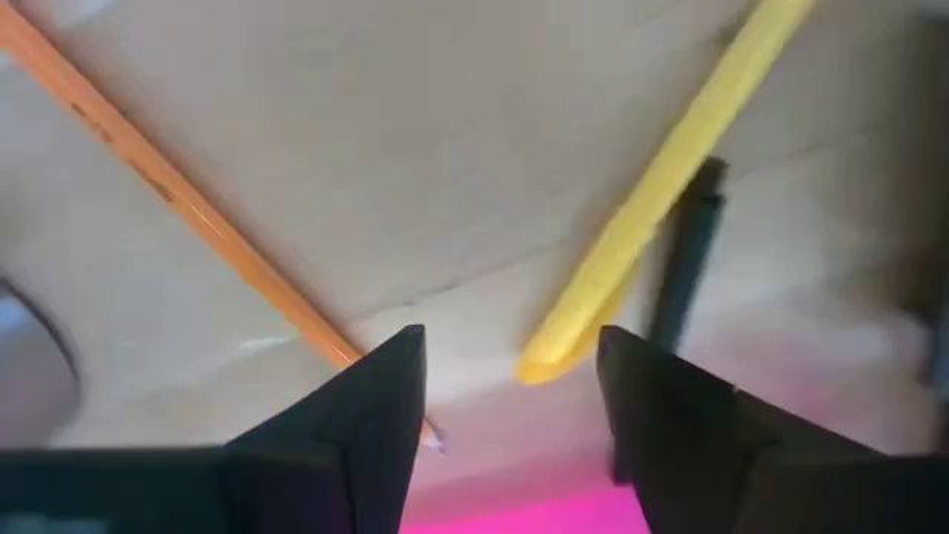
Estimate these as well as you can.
In the plane at right angles to the fingers, the tool must move to align with the orange pencil at (177, 193) by 8.7cm to the left and 3.0cm up.
Aiming the tool tip at the black pen at (685, 267) without moving forward requires 5.0cm to the right and 0.7cm up.
With respect to the gripper tips, the lateral displacement of the yellow pen at (669, 163) is 3.8cm to the right.
In the gripper's forward direction, the gap from the tips to the black pen at (685, 267) measures 3.3cm.
The approach-axis offset between the TCP and the yellow pen at (669, 163) is 2.3cm.
